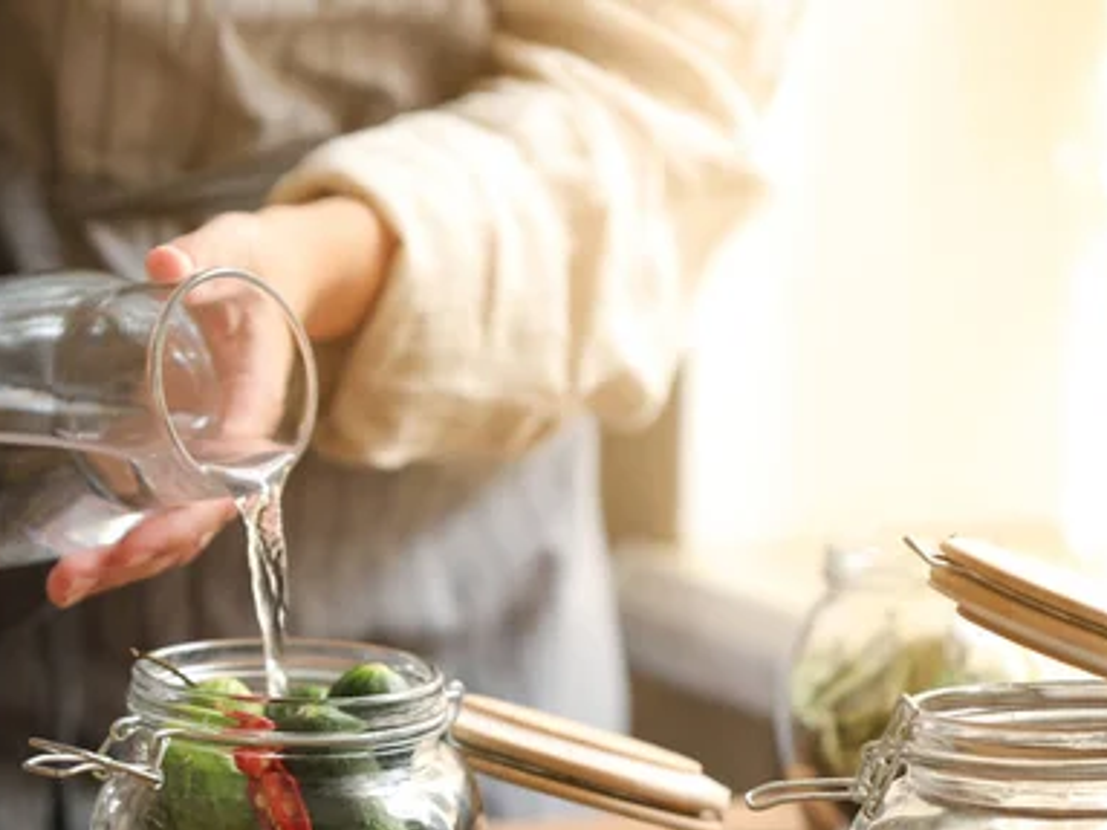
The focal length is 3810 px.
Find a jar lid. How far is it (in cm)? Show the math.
Pixel: (588, 764)
Endpoints: (455, 721), (726, 808)
Size in pixels = sqrt((726 - 455)^2 + (808 - 721)^2) = 285 px
Physical size: about 8.9 cm
Distance = focal length * physical size / size in pixels = 3810 * 8.9 / 285 = 119.0 cm
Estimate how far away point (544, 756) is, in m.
1.191
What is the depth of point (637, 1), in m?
1.462
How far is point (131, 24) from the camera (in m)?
1.418
